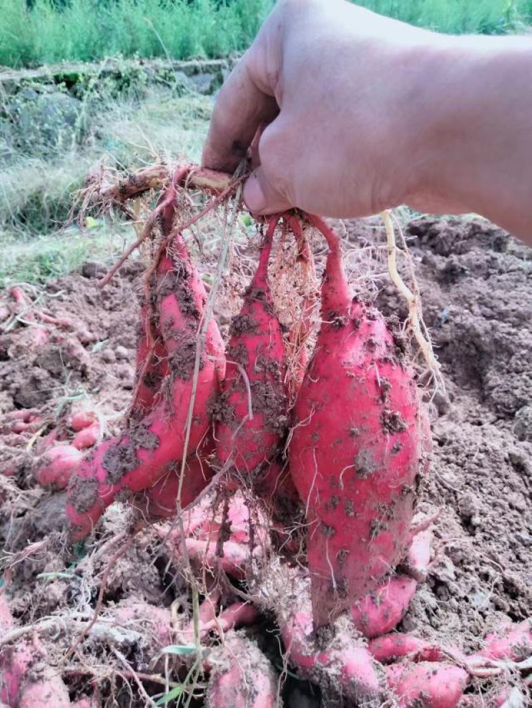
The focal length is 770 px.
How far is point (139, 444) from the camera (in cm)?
33.9
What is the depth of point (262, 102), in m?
0.314
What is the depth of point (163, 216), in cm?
34.1
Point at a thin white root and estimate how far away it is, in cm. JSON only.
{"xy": [411, 302], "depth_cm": 36.9}
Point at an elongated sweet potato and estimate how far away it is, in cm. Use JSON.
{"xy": [354, 447], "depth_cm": 31.8}
